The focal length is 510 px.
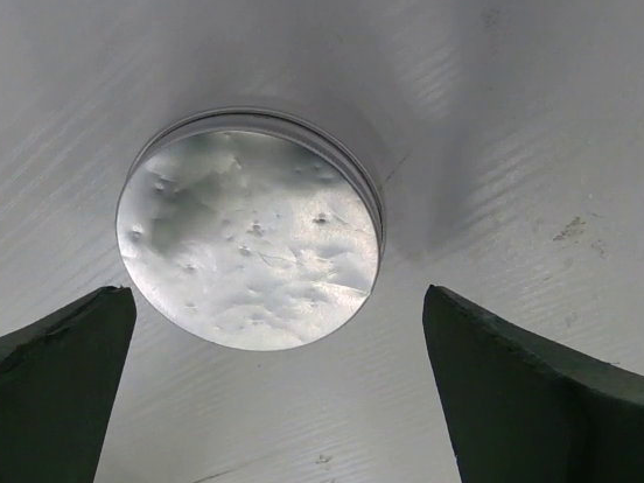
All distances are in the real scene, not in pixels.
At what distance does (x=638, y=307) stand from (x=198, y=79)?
0.16 metres

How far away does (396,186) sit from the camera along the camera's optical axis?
0.513 feet

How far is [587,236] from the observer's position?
0.527ft

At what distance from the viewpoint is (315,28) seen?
134 mm

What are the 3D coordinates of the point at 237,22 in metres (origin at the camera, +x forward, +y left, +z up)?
(0.134, 0.023, 0.059)

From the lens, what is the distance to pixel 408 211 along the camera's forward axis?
0.16 meters

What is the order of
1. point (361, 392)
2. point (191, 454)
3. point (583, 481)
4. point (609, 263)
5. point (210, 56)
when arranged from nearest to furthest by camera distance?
point (583, 481), point (210, 56), point (609, 263), point (361, 392), point (191, 454)

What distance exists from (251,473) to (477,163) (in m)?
0.18

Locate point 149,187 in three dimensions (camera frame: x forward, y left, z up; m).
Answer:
(0.142, 0.050, 0.016)

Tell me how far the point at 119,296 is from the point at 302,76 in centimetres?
8.0

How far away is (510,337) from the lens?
0.10 meters

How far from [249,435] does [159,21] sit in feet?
0.57

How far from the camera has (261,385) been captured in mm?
208

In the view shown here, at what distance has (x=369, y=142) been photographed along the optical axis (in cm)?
15.0

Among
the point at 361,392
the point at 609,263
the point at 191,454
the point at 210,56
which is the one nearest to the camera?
the point at 210,56

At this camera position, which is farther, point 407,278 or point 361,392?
point 361,392

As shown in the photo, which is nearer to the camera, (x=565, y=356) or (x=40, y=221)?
(x=565, y=356)

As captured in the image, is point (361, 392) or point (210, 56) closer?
point (210, 56)

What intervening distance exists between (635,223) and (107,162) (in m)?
0.16

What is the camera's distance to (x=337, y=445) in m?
0.22

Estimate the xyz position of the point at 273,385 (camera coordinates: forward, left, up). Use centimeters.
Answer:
(20.7, 2.0, -5.9)

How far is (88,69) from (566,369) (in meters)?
0.14

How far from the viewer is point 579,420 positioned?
74 mm
